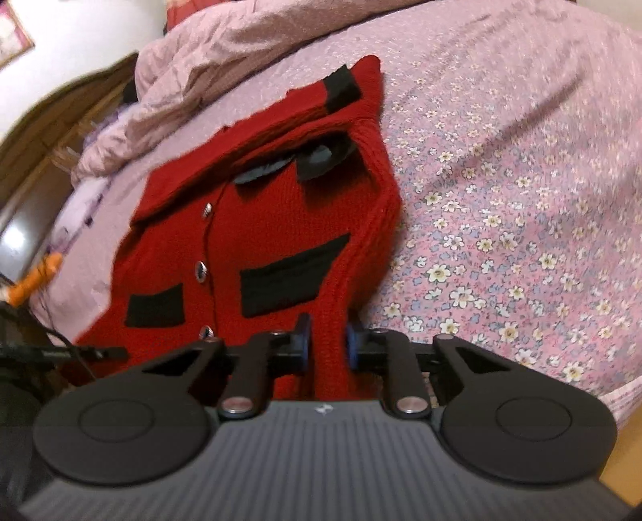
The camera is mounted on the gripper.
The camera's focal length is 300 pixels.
farther target (the crumpled pink duvet at (240,59), the spot at pixel (438,437)) = the crumpled pink duvet at (240,59)
camera-to-cardigan at (261,223) distance = 27.4 centimeters
depth offset the spot at pixel (200,101) relative to the spot at pixel (543,277) = 63.0 centimeters
the spot at pixel (417,244) camera range = 17.6 centimeters
the spot at pixel (85,266) depth estimate = 51.2 centimeters
farther from lens, the spot at pixel (519,261) or the spot at pixel (153,253) = the spot at pixel (153,253)
Distance (the spot at pixel (519,261), the cardigan at (261,223)) = 21.6 centimeters
